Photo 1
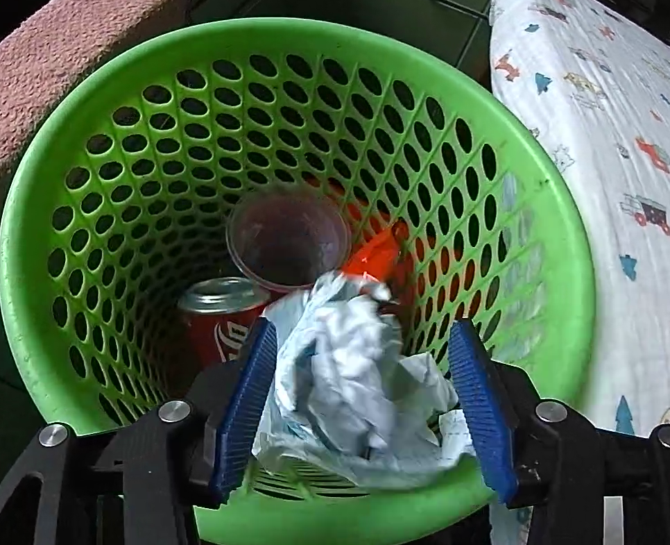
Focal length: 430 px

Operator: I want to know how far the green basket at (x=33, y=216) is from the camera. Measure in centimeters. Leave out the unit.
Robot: 14.5
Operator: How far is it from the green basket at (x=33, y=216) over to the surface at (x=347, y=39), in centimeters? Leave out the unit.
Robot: 20.0
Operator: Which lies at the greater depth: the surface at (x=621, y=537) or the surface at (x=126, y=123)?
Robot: surface at (x=126, y=123)
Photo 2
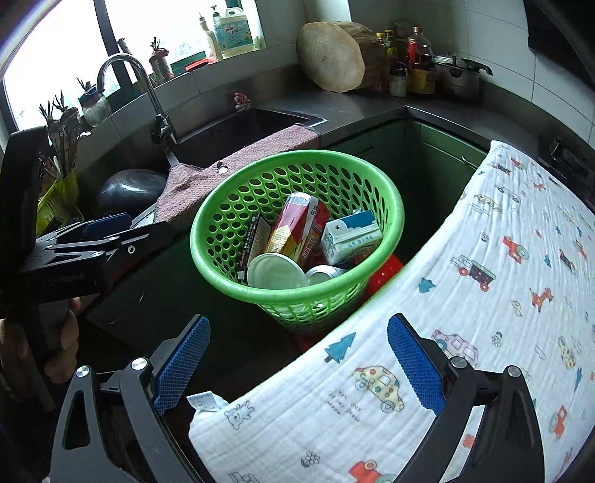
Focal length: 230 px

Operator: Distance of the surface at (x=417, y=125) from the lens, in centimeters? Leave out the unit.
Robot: 56.4
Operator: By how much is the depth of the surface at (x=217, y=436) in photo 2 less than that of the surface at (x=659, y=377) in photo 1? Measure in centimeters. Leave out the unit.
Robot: 3.8
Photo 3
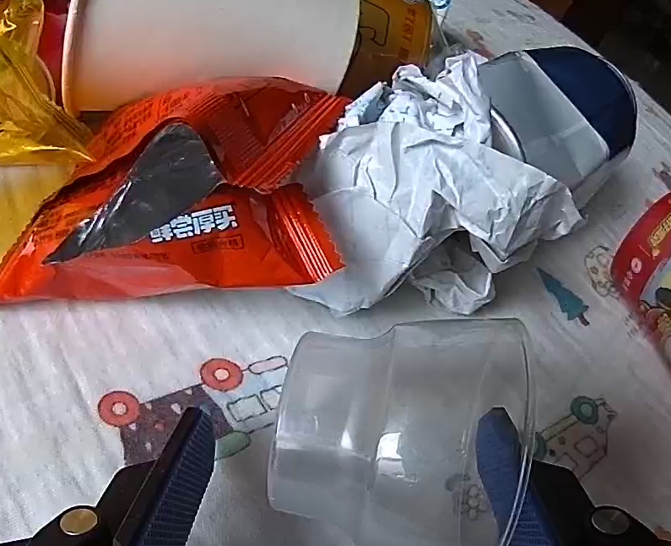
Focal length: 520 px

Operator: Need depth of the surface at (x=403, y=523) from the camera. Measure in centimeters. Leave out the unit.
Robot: 8.9
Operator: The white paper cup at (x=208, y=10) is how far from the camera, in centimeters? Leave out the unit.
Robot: 12.8
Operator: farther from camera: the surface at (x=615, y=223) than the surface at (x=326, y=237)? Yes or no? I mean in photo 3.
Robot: Yes
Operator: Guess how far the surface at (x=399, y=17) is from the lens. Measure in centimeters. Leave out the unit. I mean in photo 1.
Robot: 61.1
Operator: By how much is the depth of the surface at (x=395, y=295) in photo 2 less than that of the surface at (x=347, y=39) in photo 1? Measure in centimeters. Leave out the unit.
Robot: 4.0
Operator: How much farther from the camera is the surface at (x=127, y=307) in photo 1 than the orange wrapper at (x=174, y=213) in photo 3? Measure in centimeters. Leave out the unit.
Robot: 14.7
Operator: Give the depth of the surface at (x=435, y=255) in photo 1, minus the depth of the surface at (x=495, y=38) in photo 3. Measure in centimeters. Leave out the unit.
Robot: -9.4
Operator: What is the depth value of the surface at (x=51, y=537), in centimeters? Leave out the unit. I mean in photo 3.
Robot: 6.6
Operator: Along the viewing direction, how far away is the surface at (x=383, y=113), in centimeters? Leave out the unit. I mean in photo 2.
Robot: 51.5
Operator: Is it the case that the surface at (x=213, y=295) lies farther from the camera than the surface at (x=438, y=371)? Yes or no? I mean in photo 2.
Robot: Yes
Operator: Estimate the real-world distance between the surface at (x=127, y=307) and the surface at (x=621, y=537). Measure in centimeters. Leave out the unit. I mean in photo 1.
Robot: 30.4
